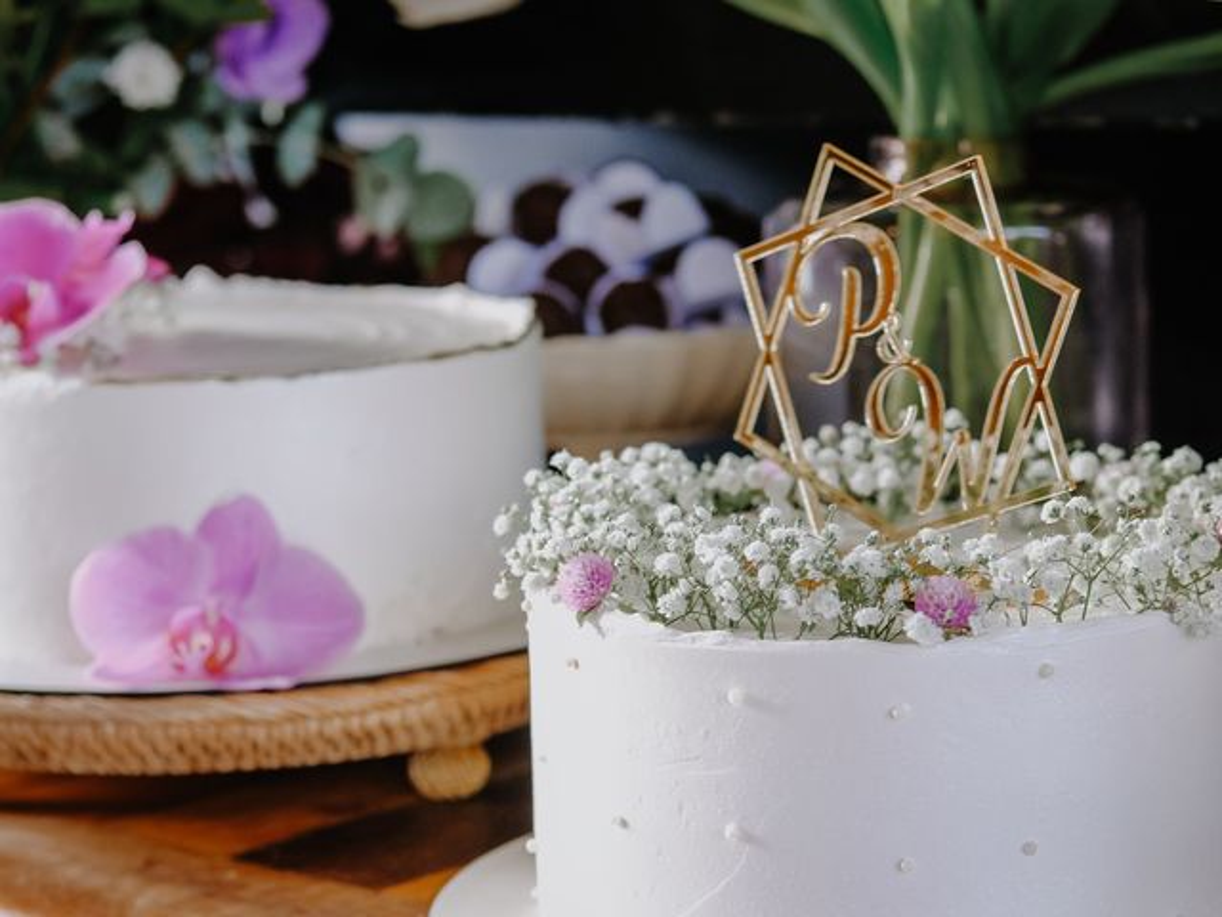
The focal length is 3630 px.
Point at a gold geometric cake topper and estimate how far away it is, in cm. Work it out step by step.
Position in the image: (900, 356)
Edges: (820, 153), (995, 516)
Size in pixels = √((995 − 820)² + (516 − 153)²) = 403 px
True size ≈ 12.3 cm
Distance = focal length × true size / size in pixels = 3630 × 12.3 / 403 = 110.8 cm
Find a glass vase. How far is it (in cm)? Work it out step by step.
Position in the image: (978, 298)
Edges: (764, 276), (1146, 314)
Size in pixels = √((1146 − 764)² + (314 − 276)²) = 384 px
True size ≈ 13.9 cm
Distance = focal length × true size / size in pixels = 3630 × 13.9 / 384 = 131.4 cm
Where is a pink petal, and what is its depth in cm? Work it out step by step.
Position in the image: (136, 597)
Edges: (90, 652), (188, 535)
Size in pixels = √((188 − 90)² + (652 − 535)²) = 153 px
True size ≈ 5.2 cm
Distance = focal length × true size / size in pixels = 3630 × 5.2 / 153 = 123.4 cm
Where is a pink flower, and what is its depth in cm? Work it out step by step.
Position in the image: (212, 604)
Edges: (71, 604), (358, 604)
Size in pixels = 358 − 71 = 287 px
True size ≈ 9.8 cm
Distance = focal length × true size / size in pixels = 3630 × 9.8 / 287 = 124.0 cm
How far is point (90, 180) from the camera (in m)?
1.62
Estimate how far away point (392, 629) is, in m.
1.28
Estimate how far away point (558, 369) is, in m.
1.48
